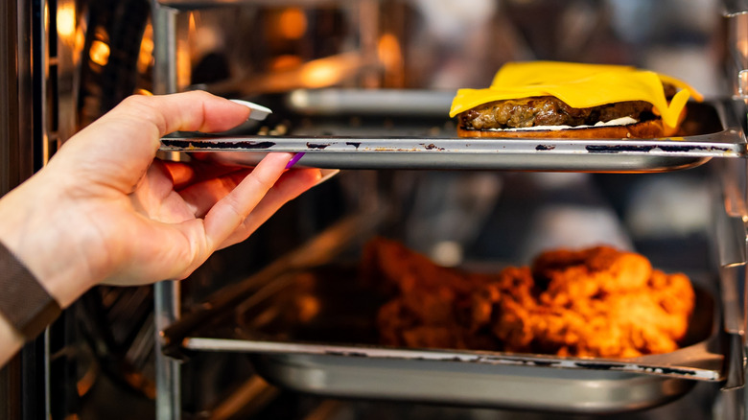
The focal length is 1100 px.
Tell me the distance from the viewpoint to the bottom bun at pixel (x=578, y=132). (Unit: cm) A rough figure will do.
roughly 62 cm
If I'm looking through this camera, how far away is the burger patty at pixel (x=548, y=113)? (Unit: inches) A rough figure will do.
roughly 24 in
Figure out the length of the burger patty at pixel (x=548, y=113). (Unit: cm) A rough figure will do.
roughly 11 cm
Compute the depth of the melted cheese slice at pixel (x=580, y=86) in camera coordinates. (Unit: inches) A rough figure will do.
roughly 24 in
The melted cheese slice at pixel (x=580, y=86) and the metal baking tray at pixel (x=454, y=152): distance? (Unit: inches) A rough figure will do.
roughly 4 in
